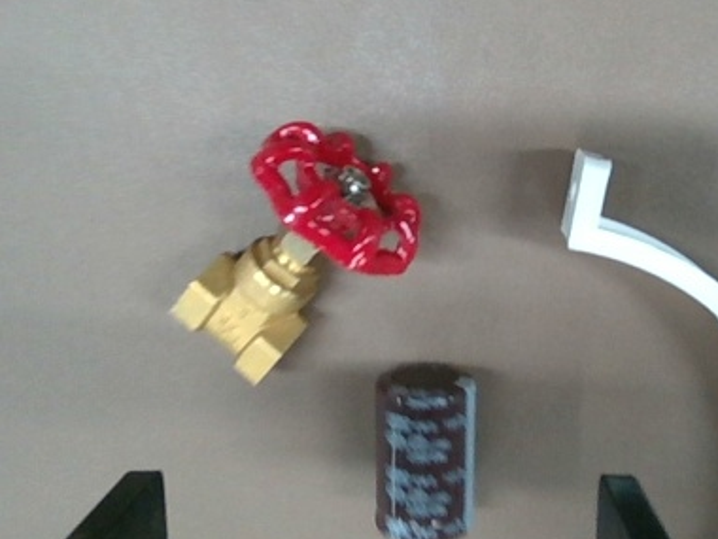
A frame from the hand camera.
Input: Estimate the true distance between the dark brown capacitor at pixel column 427, row 451 and the surface at column 257, row 358.
Output: 5.5 centimeters
Input: Give me the depth of the dark brown capacitor at pixel column 427, row 451.
Output: 20.7 centimeters
Input: Please report the distance between the lens and the surface at column 284, row 31.
Output: 22.0 centimeters
Input: How much distance separates the camera from the surface at column 257, row 358?
Output: 21.6 centimeters
